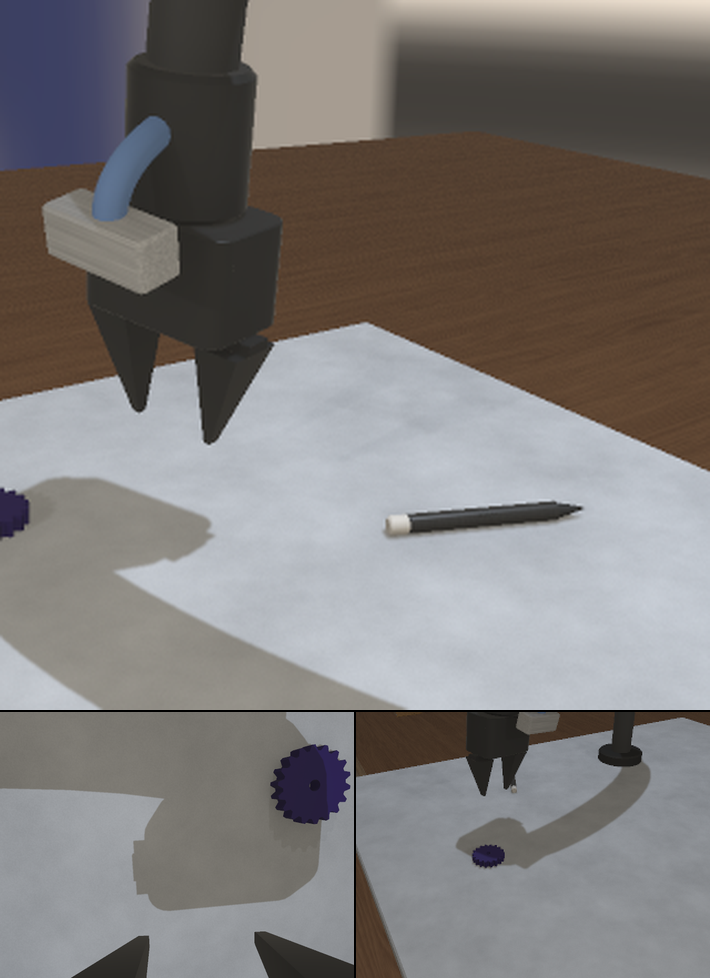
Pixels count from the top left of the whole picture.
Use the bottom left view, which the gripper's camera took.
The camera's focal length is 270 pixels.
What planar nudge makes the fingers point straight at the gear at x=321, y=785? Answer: To point right at the gear at x=321, y=785, I need to shift 7.0 centimeters right and 6.3 centimeters up.
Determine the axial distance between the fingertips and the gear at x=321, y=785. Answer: The forward offset of the gear at x=321, y=785 from the gripper's fingertips along the tool axis is 5.0 centimeters.
